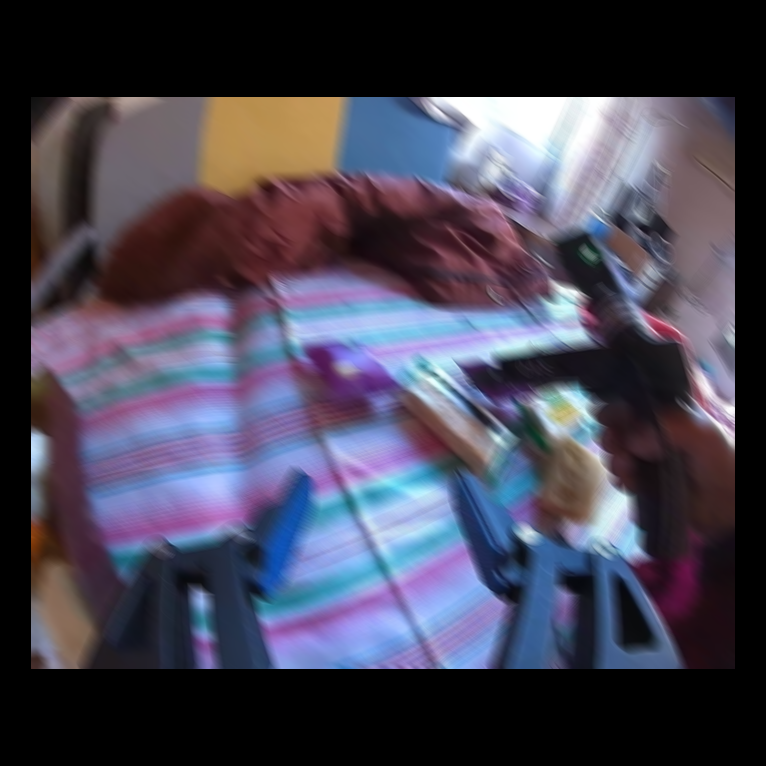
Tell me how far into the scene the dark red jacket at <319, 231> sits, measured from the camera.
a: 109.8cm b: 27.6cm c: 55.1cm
b

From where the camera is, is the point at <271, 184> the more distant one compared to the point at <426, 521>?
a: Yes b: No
a

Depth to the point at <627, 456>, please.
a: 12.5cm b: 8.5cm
a

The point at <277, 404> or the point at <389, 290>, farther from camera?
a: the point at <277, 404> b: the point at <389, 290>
b

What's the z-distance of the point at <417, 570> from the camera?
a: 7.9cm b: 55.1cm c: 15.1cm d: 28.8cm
c

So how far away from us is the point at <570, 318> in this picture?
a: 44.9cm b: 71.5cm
a

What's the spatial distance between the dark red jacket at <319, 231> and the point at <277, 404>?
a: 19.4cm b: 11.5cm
a

